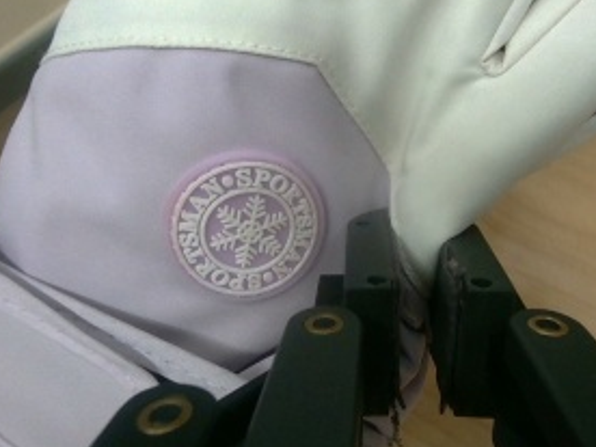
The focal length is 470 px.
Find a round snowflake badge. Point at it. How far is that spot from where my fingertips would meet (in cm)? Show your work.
Where the fingertips would meet: at (398, 266), depth ~ 11.2 cm
Round snowflake badge: at (249, 238), depth ~ 8.9 cm
Forward = object depth - fingertip depth = 8.9 - 11.2 = -2.3 cm
Right of the fingertips ~ -3.0 cm
Down from the fingertips ~ -0.7 cm
Total distance = sqrt(forward**2 + right**2 + down**2) = sqrt((-2.3)**2 + (-3.0)**2 + (-0.7)**2) = 3.8 cm
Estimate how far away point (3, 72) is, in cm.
17.5
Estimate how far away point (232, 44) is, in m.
0.082
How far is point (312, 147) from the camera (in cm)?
8.8
